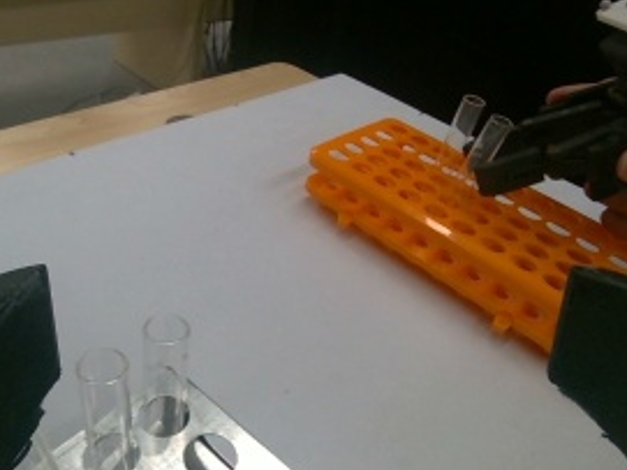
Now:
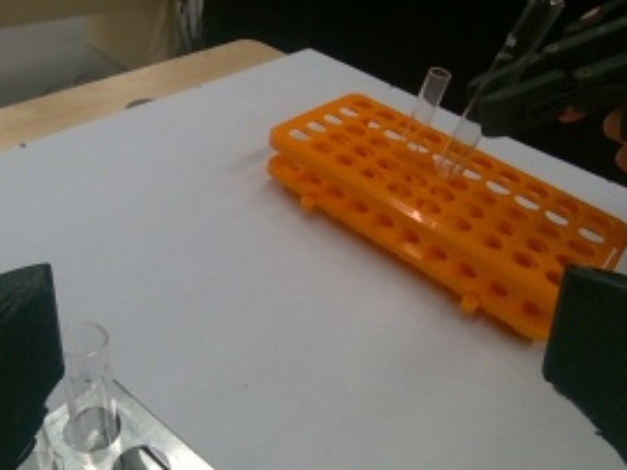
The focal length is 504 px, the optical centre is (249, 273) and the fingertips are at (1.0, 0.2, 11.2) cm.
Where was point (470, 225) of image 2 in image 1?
[504, 248]
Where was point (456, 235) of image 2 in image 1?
[490, 256]
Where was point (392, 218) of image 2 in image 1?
[426, 238]
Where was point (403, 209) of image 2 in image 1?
[438, 230]
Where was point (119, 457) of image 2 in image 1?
[189, 442]
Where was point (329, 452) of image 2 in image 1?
[370, 457]
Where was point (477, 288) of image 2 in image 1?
[509, 309]
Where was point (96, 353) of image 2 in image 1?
[176, 342]
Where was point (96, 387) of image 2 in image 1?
[166, 377]
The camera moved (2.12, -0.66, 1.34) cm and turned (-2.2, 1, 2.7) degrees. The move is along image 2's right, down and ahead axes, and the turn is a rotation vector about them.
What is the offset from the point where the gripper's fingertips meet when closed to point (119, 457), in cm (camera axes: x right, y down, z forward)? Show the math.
In image 1: (189, 442)
Lens distortion: small
Without the rotation = (189, 442) rotated by (2.2, -1, -2.7) degrees = (188, 424)
Parallax in x = 188 - 119 = 69 px
Pixels from centre = 188 - 249 = -61 px
Depth = (focal length * move right - pixels from centre * move ahead) / parallax = (504 * 2.12 - (-61) * 1.34) / 69 = (1068.48 - (-81.74)) / 69 = 1150.22 / 69 = 16.7 cm
Right of the camera = (x - centre x) * depth / focal length = (119 - 249) * 16.7 / 504 = -4.3 cm
Down from the camera = (y - centre y) * depth / focal length = (457 - 273) * 16.7 / 504 = 6.1 cm
From the fingertips = (right, down, depth) - fingertips = (-4.3, 6.1, 16.7) - (1.0, 0.2, 11.2) = (-5.3, 5.9, 5.5) cm
Between the fingers? no
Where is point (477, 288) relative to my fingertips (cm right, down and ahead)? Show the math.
In image 1: (509, 309)
Lens distortion: small, but the point shifts too little to triangulate reliably
Depth ≈ 32.3 cm
Right of the camera = (x - centre x) * depth / focal length = (477 - 249) * 32.3 / 504 = 14.6 cm
Down from the camera = (y - centre y) * depth / focal length = (288 - 273) * 32.3 / 504 = 1.0 cm
From the fingertips = (right, down, depth) - fingertips = (14.6, 1.0, 32.3) - (1.0, 0.2, 11.2) = (13.6, 0.8, 21.1) cm
Between the fingers? no
